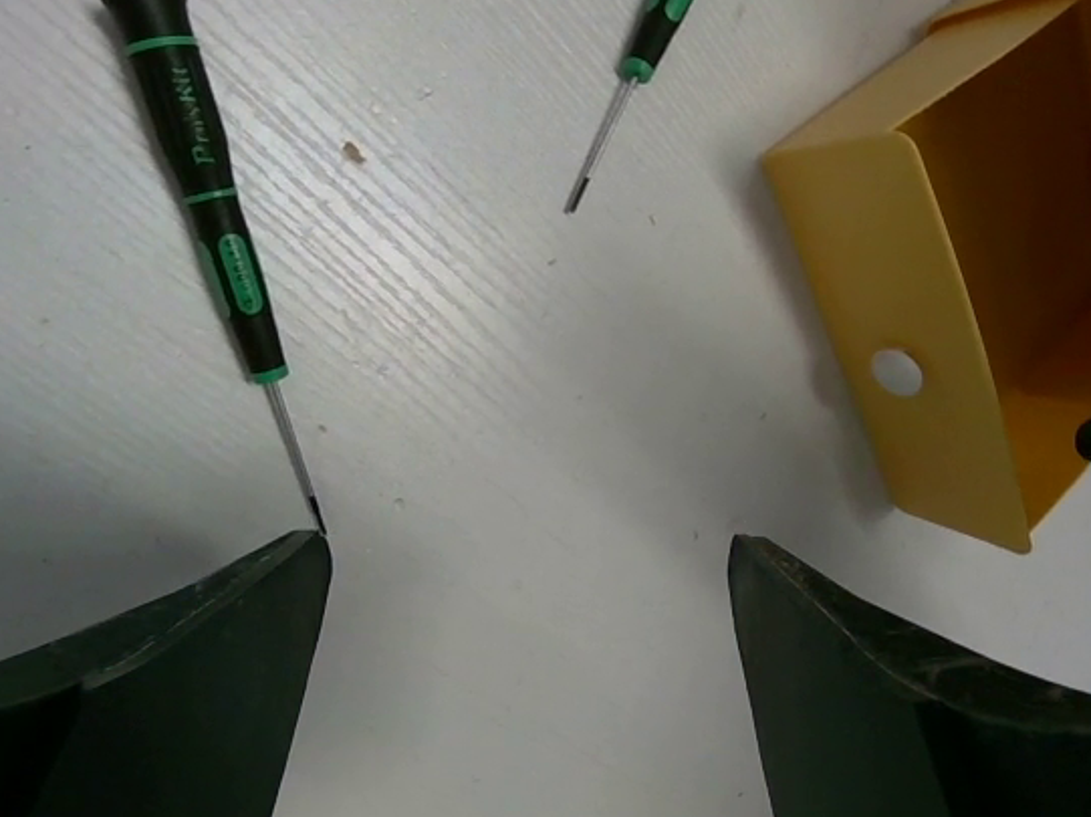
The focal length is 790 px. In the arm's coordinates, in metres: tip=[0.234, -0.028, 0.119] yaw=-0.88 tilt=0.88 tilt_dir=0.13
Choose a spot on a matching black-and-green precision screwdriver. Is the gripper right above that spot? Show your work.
Matching black-and-green precision screwdriver: at (150, 7)
Where the gripper would land: (347, 465)
Gap right in the image ≈ -0.048 m
Gap up in the image ≈ 0.115 m
Image right, in the arm's axes = (cos(yaw), sin(yaw)) = (cos(-0.88), sin(-0.88)) = (0.637, -0.771)
Image up, in the arm's axes = (-sin(yaw), cos(yaw)) = (0.771, 0.637)
Move = gap right × image right + gap up × image up = -0.048 × (0.637, -0.771) + 0.115 × (0.771, 0.637) = (0.058, 0.110) m
Target = tip + move = (0.234, -0.028) + (0.058, 0.110) = (0.292, 0.082) m
Length of the move = √(0.058² + 0.110²) = 0.124 m
Lined up (within 0.02 m)? 0.124 ≥ 0.02, so no
